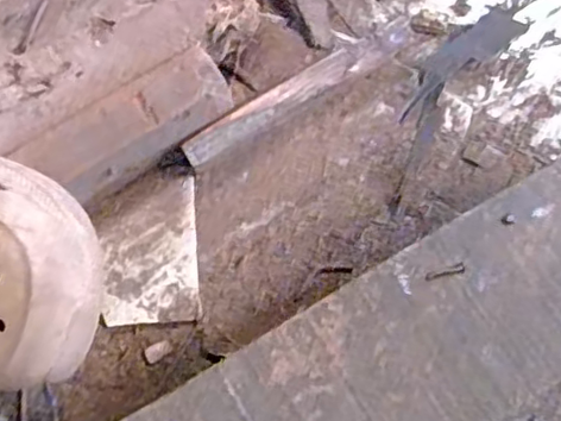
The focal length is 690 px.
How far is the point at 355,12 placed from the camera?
54.9cm

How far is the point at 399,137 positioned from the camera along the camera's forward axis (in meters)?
0.517

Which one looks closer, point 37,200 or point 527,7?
point 37,200

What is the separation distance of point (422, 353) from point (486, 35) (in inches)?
10.74

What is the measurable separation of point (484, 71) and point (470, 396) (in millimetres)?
258

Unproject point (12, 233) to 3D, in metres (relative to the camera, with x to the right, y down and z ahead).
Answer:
(-0.148, 0.013, 0.388)

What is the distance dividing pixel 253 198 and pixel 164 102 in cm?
9.8

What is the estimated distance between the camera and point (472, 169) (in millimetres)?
509

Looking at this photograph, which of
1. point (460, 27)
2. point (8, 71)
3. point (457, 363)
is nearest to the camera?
point (457, 363)

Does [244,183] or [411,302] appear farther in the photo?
[244,183]

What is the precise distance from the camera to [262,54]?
0.541m

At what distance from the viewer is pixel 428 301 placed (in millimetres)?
414

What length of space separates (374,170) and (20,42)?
26.8cm

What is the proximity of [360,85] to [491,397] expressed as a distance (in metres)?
0.251

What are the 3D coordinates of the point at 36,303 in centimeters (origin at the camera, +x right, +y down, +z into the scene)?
(-13.2, 5.0, 38.0)

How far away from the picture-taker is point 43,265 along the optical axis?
1.259ft

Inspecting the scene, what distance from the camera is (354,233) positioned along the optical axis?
0.499m

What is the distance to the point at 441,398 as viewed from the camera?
39.5 cm

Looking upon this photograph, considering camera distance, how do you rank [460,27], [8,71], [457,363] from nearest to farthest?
[457,363] → [8,71] → [460,27]

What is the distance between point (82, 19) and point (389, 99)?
23.0cm

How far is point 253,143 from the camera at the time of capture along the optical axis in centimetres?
51.9

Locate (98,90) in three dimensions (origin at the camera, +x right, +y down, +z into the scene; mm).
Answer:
(-124, -81, 473)

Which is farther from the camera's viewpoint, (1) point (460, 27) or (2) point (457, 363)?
(1) point (460, 27)
